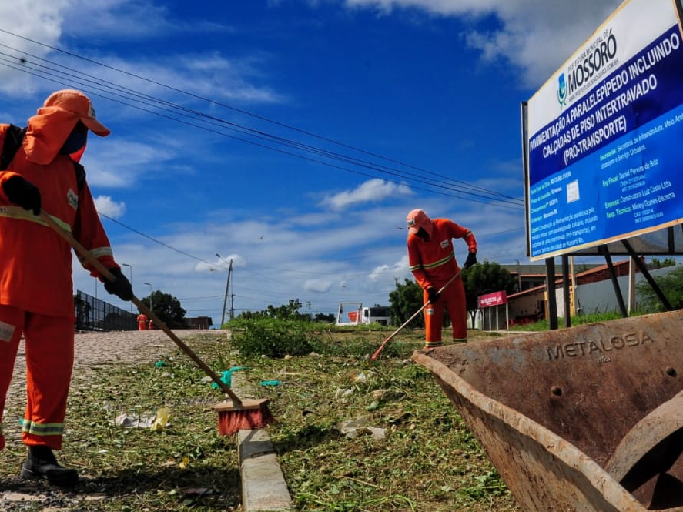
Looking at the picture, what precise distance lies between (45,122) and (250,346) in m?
6.53

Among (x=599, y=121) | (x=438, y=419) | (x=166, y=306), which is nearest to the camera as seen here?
(x=438, y=419)

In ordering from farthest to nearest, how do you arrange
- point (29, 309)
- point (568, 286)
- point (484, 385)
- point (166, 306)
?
point (166, 306) → point (568, 286) → point (29, 309) → point (484, 385)

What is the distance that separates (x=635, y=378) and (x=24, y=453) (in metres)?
3.79

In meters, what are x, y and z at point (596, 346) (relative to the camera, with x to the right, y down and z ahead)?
(1.08, 0.38, 2.96)

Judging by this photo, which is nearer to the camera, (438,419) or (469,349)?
(469,349)

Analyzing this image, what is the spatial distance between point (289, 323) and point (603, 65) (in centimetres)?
678

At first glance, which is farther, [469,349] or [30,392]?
[30,392]

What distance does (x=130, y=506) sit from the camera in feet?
11.8

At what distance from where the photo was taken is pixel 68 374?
4.00 meters

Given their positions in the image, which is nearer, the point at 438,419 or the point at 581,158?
the point at 438,419

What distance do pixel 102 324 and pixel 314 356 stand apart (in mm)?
44405

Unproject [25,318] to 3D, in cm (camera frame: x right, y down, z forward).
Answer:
(-172, 34, 387)

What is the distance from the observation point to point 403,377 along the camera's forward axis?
6407mm

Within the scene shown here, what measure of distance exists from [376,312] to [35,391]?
62069 mm

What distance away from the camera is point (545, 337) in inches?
117

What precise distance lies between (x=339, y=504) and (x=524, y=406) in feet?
3.35

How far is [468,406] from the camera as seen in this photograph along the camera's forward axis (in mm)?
2294

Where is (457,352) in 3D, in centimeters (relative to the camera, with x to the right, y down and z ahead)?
(47, 39, 281)

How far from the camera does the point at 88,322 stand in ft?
145

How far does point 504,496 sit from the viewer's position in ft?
10.7

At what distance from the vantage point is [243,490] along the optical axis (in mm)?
3513

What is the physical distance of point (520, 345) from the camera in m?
2.92
